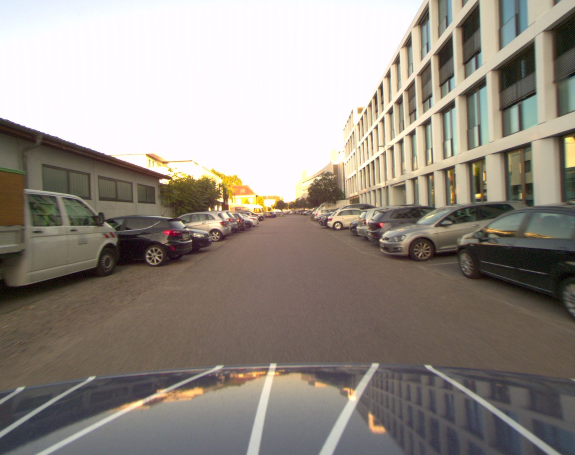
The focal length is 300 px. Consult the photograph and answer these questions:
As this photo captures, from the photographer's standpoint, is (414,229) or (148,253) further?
(414,229)

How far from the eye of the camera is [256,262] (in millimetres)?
9518

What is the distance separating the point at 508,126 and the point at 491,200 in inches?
120

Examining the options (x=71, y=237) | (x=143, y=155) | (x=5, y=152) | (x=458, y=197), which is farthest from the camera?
(x=143, y=155)

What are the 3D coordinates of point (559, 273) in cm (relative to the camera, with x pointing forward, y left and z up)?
(410, -349, -58)

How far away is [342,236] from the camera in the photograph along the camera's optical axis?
17432mm

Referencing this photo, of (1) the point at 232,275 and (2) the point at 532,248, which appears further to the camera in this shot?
(1) the point at 232,275

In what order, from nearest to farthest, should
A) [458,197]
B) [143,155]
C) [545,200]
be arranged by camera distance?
[545,200], [458,197], [143,155]

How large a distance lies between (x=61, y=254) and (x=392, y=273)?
7246 millimetres

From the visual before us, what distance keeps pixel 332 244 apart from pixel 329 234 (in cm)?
462

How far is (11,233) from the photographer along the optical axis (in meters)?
4.46

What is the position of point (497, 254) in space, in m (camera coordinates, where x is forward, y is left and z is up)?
(5.29, -3.52, -0.45)

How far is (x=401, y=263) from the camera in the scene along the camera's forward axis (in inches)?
357

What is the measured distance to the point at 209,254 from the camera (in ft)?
38.2

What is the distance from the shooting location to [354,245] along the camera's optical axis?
44.2ft

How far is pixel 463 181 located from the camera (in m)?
15.6

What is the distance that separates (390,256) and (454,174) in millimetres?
11059

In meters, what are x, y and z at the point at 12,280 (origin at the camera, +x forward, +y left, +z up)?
(4.70, 4.44, -0.85)

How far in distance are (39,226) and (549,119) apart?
46.5ft

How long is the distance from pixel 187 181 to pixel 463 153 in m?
16.4

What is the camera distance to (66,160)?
10.0m

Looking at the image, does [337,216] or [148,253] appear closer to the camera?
[148,253]

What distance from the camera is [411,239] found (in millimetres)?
8427
